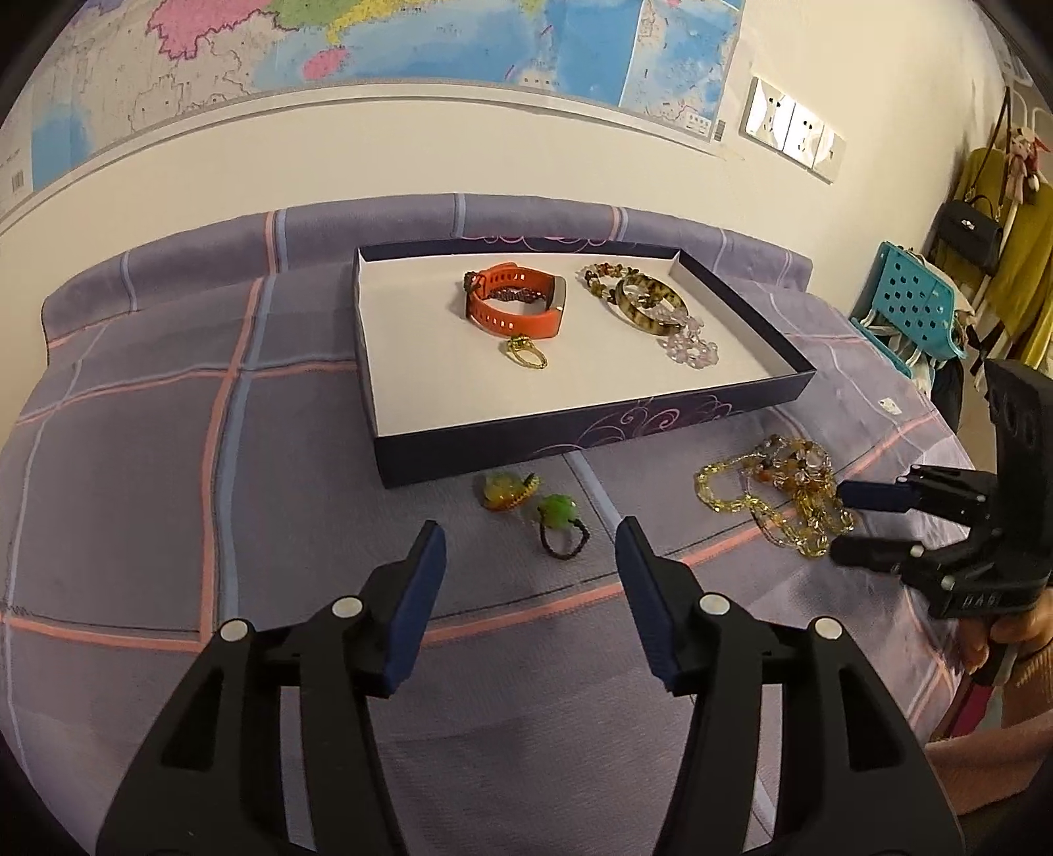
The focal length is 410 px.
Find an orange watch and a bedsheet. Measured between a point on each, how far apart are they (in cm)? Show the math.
Orange watch: pixel (506, 280), depth ≈ 27.4 cm
Bedsheet: pixel (188, 473), depth ≈ 13.5 cm
Gap in the image plane ≈ 18.7 cm
Depth gap = 27.4 - 13.5 = 13.9 cm
Straight-line distance = sqrt(gap in the image plane^2 + depth gap^2) = sqrt(18.7^2 + 13.9^2) = 23.3 cm
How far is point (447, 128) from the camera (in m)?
0.28
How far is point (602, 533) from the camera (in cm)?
16.3
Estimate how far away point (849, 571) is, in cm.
16.2
